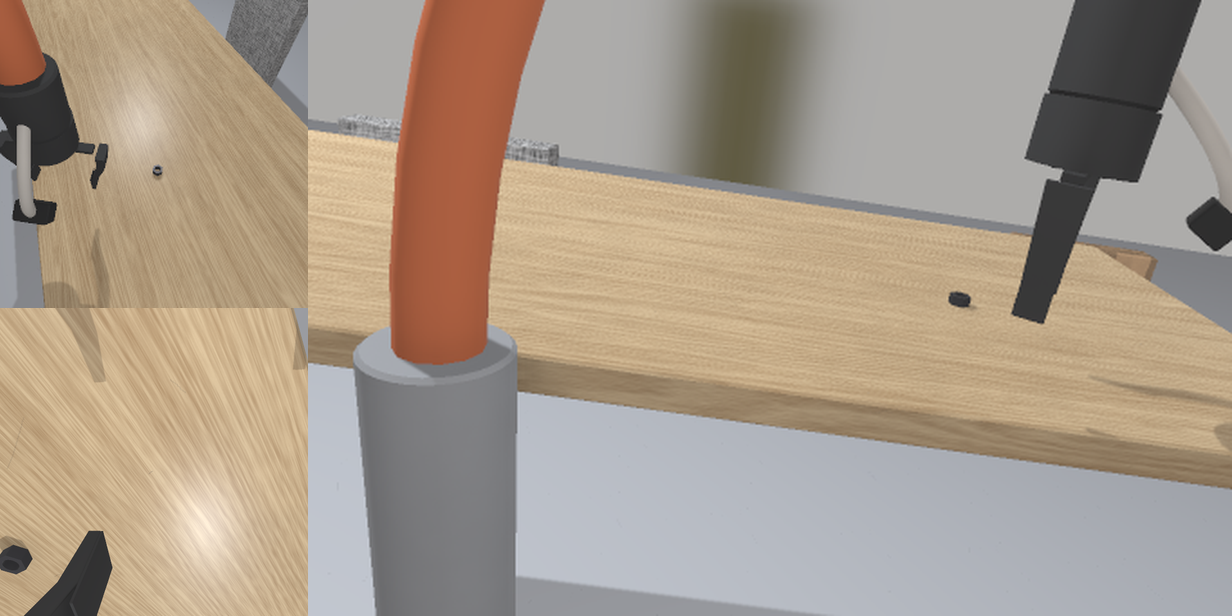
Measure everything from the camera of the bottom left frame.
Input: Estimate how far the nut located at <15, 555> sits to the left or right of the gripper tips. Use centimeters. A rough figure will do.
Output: Approximately 14 cm to the left.
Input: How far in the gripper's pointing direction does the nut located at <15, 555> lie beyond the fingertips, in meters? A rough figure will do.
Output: Around 0.05 m to go.
